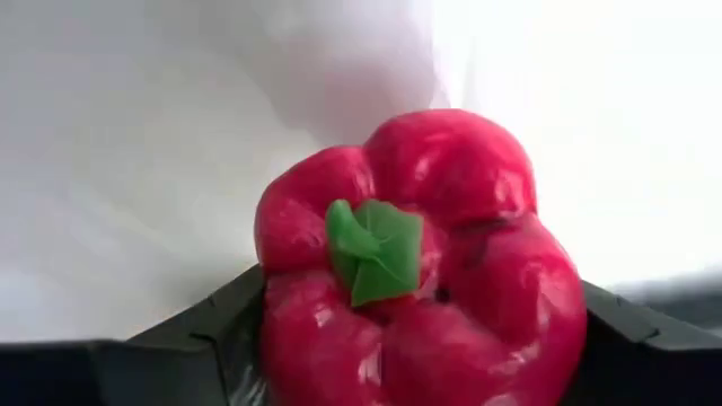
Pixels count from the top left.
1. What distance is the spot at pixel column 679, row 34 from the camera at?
112 millimeters
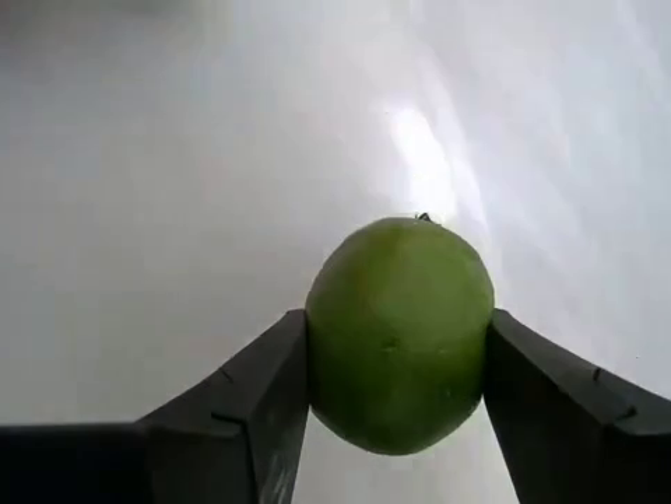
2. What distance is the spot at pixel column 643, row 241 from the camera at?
215 millimeters
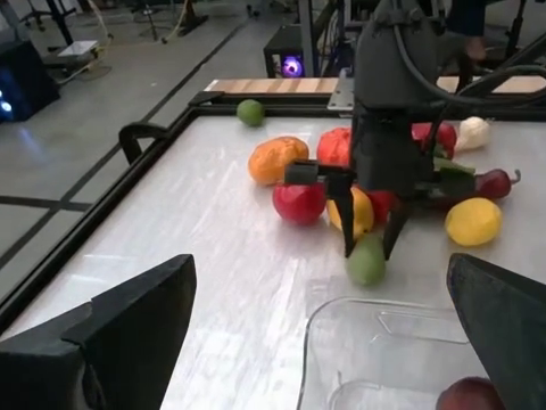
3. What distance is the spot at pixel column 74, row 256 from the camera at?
495 millimeters
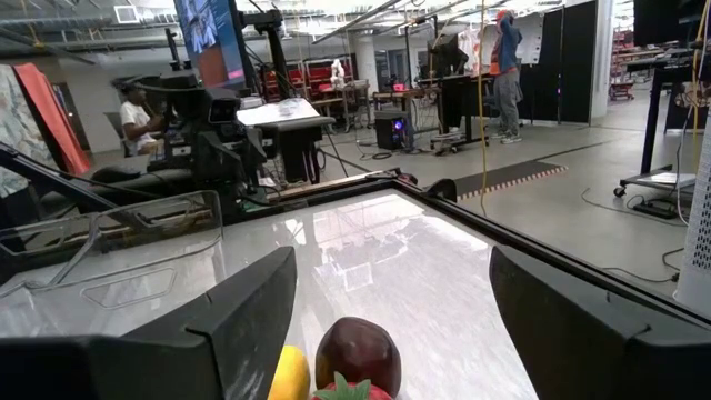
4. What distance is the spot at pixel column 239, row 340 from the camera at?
70 millimeters
